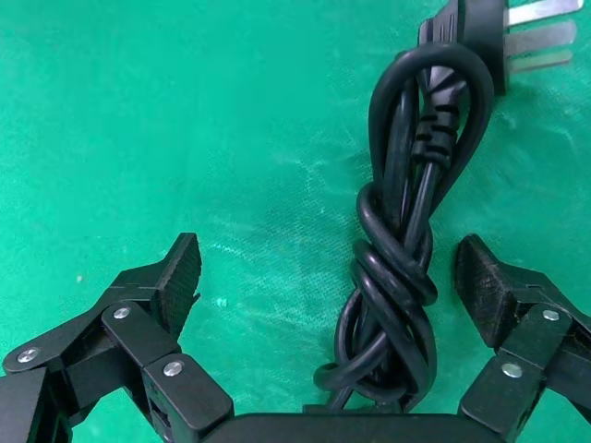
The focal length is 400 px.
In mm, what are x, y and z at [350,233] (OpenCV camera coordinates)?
(20, 5, 147)

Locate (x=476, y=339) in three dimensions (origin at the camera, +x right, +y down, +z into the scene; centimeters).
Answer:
(6.3, 4.1, 13.9)

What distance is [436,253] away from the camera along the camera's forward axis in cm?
14.0

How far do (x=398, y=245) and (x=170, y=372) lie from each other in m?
0.067

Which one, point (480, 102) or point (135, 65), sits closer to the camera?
point (480, 102)

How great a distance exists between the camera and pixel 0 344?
0.202m

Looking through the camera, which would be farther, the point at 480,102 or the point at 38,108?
the point at 38,108

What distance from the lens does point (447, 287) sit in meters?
0.140

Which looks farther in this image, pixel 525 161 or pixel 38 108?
pixel 38 108

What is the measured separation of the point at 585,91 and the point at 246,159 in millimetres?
117

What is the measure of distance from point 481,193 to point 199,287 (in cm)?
11.4

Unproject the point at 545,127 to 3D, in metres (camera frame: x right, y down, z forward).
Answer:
(0.081, -0.030, 0.128)

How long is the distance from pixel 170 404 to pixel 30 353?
0.138 feet

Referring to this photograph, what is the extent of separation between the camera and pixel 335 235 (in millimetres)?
149

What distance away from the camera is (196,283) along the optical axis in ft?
0.505

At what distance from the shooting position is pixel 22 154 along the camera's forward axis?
0.623 ft

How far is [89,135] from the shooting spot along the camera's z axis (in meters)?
0.179

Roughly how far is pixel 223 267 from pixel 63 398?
0.077 meters

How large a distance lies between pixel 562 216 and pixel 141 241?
0.160m

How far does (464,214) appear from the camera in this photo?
0.446 feet

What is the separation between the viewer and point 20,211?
0.193 meters
